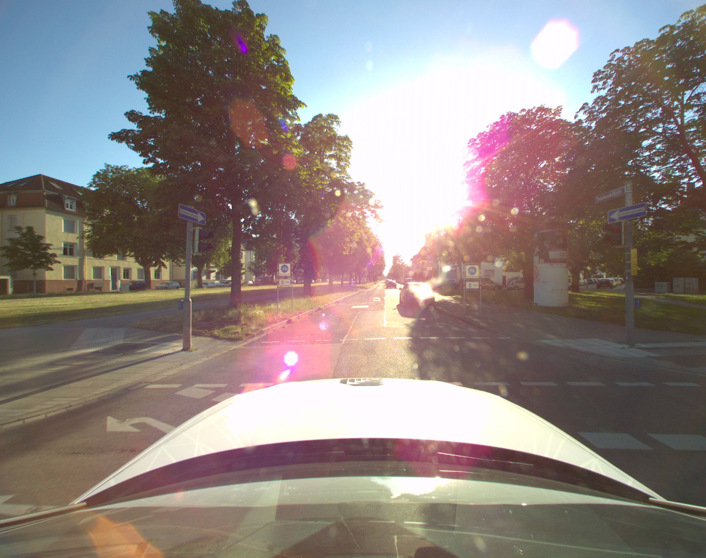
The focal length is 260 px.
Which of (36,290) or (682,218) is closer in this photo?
(682,218)

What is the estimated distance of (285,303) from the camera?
55.3ft

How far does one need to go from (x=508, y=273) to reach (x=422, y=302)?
41697 millimetres

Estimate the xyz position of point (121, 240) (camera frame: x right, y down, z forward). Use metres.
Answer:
(-27.12, -4.22, 30.32)

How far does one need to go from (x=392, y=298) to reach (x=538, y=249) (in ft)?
43.9

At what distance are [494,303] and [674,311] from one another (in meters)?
7.13

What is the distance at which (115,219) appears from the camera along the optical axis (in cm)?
3077

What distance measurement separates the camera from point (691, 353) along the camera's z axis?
5449 mm

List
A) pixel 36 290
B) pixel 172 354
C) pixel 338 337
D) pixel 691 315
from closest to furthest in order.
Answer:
pixel 172 354 → pixel 338 337 → pixel 691 315 → pixel 36 290

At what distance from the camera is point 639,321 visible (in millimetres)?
8795

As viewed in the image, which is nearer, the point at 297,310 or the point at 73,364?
the point at 73,364

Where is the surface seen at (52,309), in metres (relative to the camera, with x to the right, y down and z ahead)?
(-17.35, 1.82, 15.02)

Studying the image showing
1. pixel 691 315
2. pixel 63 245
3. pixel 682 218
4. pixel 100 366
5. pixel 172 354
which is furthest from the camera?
pixel 63 245

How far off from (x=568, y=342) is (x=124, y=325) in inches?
539

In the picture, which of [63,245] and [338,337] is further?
[63,245]

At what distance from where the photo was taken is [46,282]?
115ft

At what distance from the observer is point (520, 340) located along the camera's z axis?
7.12 meters

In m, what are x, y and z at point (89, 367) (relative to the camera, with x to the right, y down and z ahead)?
(-5.05, 1.68, 4.98)

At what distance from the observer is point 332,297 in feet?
75.4

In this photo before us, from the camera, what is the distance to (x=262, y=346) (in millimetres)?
6796

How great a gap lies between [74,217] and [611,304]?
61208 millimetres

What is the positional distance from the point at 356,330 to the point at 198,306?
11522 millimetres

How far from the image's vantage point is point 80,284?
39066 mm
